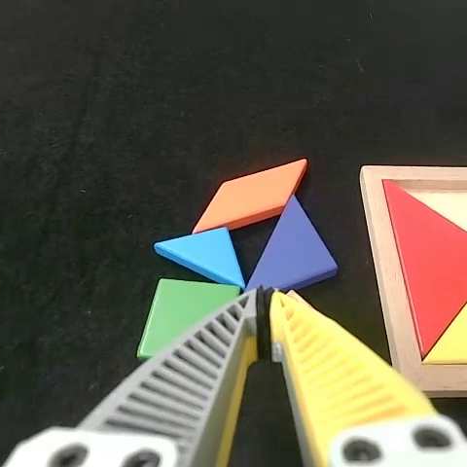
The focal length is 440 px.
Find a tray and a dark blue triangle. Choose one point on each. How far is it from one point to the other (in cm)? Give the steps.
Tray: at (389, 264), depth ≈ 19.6 cm
Dark blue triangle: at (294, 248), depth ≈ 19.7 cm
Difference in the image plane ≈ 4.3 cm
Depth difference = 19.7 - 19.6 = 0.1 cm
Total distance = √(difference in the image plane² + depth difference²) = √(4.3² + 0.1²) = 4.3 cm
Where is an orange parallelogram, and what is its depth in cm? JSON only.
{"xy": [252, 195], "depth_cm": 21.4}
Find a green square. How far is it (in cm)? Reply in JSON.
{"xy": [180, 311], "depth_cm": 17.5}
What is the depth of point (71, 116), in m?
0.246
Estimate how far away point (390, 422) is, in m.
0.075
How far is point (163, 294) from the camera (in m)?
0.179
